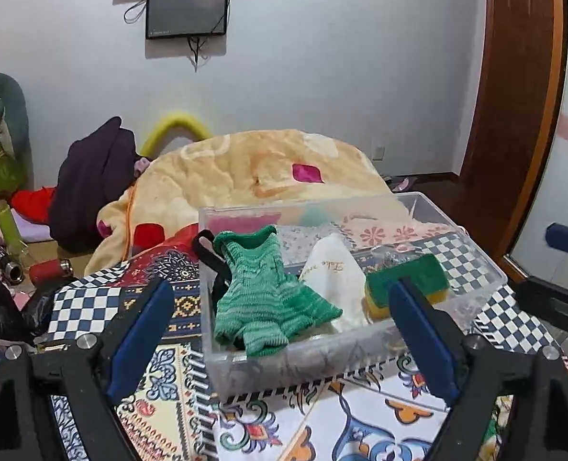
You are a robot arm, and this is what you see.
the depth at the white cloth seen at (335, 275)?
Around 24.6cm

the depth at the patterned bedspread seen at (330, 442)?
Around 17.4cm

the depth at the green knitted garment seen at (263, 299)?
Around 17.6cm

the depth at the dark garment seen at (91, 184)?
Around 66.3cm

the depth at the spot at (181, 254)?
Around 42.8cm

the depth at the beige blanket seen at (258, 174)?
Around 76.6cm

